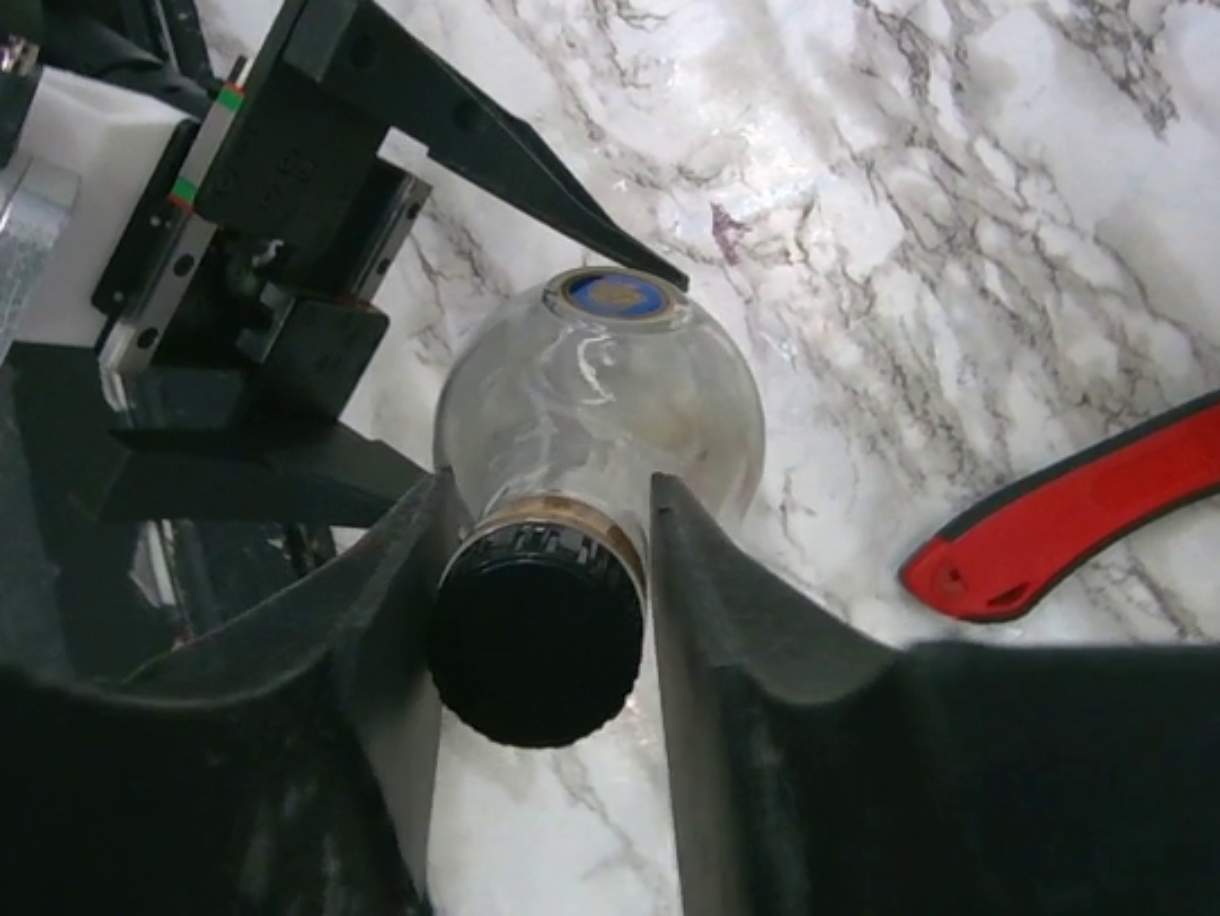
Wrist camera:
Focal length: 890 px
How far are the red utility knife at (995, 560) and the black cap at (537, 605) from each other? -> 25.1 cm
